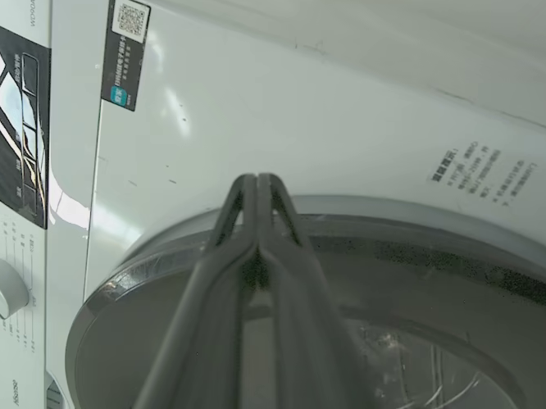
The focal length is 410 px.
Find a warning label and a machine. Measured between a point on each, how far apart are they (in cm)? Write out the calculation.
Warning label: pixel (475, 170), depth ≈ 22.3 cm
Machine: pixel (540, 218), depth ≈ 22.7 cm
Gap in the image plane ≈ 4.9 cm
Depth gap = 22.7 − 22.3 = 0.4 cm
Straight-line distance = √(gap in the image plane² + depth gap²) = √(4.9² + 0.4²) = 4.9 cm
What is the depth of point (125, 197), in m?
0.291
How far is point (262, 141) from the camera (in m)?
0.244
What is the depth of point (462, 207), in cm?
23.5
